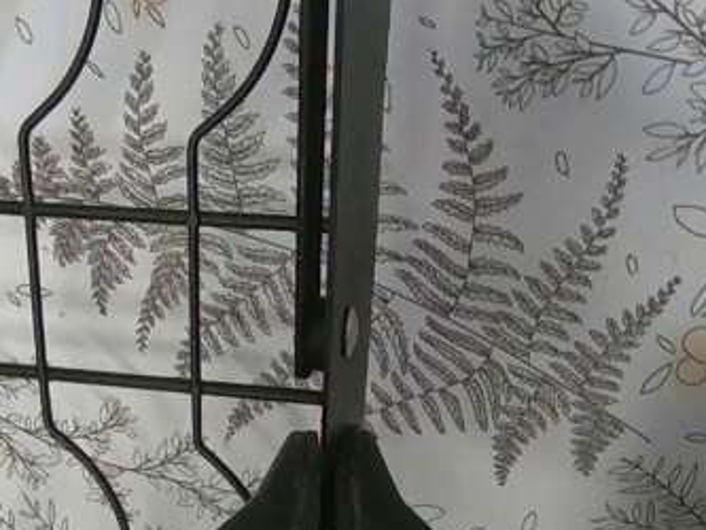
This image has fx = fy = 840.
[request] is the spot at <499, 492> behind the spot at <240, 524> depth-wise
Return a boolean.
[reply] True
[request] What's the camera's distance to the spot at <512, 7>? Use centimetres.
[reply] 16.9 centimetres.
[request] Determine whether the spot at <160, 128> is positioned at a distance of less than 9 centimetres from the camera. Return a boolean.
[reply] False
[request] Determine the distance from the spot at <499, 492> to the spot at <272, 43>. Use centimetres.
[reply] 11.3 centimetres.
[request] How far into the scene is the spot at <272, 43>, counting from the camera? Use centimetres.
[reply] 17.9 centimetres.
